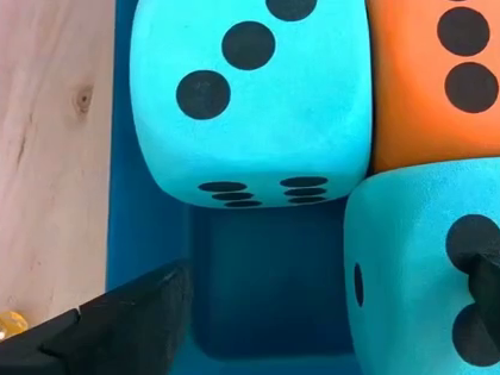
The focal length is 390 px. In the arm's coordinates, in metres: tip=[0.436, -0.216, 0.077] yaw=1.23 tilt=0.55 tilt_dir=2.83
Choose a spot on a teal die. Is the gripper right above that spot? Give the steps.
Teal die: at (420, 304)
Going straight down, the gripper lands at: (330, 281)
Offset right in the image ≈ 0.021 m
Offset up in the image ≈ -0.008 m
Image right, in the arm's axes = (cos(yaw), sin(yaw)) = (cos(1.23), sin(1.23)) = (0.334, 0.942)
Image up, in the arm's axes = (-sin(yaw), cos(yaw)) = (-0.942, 0.334)
Move = offset right * image right + offset up * image up = 0.021 * (0.334, 0.942) + (-0.008) * (-0.942, 0.334) = (0.015, 0.017) m
Target = tip + move = (0.436, -0.216) + (0.015, 0.017) = (0.451, -0.199) m
Distance to move = sqrt(0.015^2 + 0.017^2) = 0.023 m
Lined up (within 0.02 m)? 0.023 >= 0.02, so no
